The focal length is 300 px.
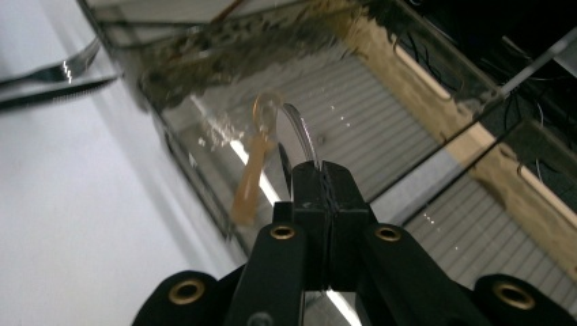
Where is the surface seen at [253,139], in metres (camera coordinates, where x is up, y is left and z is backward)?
(0.022, 0.031, -0.269)

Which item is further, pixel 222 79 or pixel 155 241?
pixel 222 79

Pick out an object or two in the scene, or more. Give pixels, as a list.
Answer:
- thin shiny metal utensil [300, 136]

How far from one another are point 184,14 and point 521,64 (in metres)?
1.81

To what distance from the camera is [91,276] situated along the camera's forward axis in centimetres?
20.3

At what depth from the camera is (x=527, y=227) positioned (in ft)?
0.94

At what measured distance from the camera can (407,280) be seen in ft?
0.18

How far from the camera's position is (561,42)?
3.712 feet

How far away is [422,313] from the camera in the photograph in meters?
0.05

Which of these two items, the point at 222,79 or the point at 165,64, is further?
the point at 222,79

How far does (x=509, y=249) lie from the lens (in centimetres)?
27.3

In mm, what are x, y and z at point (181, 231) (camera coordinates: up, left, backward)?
(-53, 82, -226)

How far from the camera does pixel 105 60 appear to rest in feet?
0.93

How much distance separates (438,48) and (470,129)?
86mm

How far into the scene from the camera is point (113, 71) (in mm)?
280

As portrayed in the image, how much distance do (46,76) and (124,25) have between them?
0.09m

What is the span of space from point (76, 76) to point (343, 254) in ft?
1.00

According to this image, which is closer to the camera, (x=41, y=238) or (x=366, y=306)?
(x=366, y=306)
